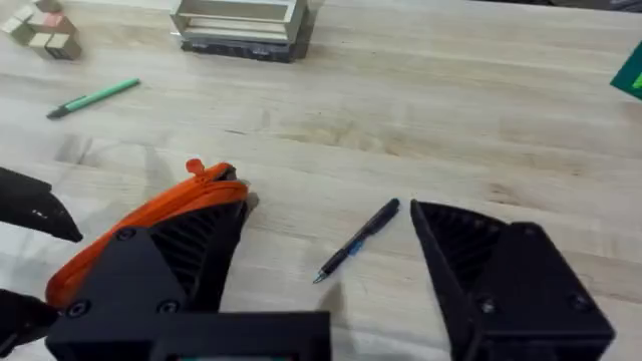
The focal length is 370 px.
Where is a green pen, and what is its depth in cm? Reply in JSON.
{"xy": [93, 96], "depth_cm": 57.0}
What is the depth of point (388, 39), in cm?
58.8
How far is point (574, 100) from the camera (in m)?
0.514
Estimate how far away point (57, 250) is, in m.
0.472
